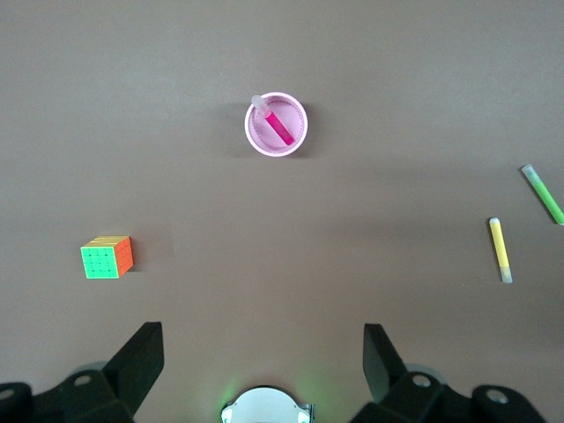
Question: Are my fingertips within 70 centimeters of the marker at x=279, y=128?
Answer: Yes

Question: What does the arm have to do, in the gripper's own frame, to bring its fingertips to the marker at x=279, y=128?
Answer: Right 0.3 centimeters; up 16.4 centimeters; forward 37.9 centimeters

